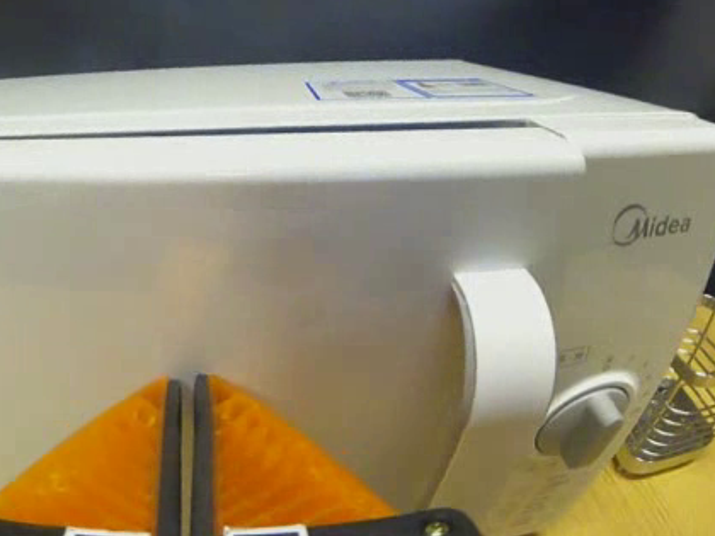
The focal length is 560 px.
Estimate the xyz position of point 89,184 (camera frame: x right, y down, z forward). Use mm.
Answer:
(-60, -20, 113)

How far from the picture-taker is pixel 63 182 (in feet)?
0.368

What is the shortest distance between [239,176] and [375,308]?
0.167ft

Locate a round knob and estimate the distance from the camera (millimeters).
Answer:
(584,421), 172 millimeters

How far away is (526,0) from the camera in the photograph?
450 millimetres

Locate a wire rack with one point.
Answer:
(690, 397)

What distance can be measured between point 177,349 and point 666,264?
5.63 inches

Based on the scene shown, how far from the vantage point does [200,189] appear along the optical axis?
0.384 ft

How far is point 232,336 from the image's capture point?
13.9cm

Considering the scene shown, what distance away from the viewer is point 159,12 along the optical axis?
0.424m

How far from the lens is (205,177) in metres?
0.116

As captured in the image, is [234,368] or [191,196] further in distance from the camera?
[234,368]

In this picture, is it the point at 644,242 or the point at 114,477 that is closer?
the point at 114,477

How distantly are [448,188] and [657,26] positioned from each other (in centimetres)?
51.6

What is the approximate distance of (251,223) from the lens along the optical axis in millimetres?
123

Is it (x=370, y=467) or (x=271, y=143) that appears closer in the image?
(x=271, y=143)

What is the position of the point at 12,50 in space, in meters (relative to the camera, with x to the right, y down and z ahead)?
(-0.322, -0.233, 0.416)

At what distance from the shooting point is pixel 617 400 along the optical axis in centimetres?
17.4

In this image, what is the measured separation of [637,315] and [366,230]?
9.8 cm

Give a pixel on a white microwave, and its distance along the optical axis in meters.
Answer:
[213, 278], 0.129 meters
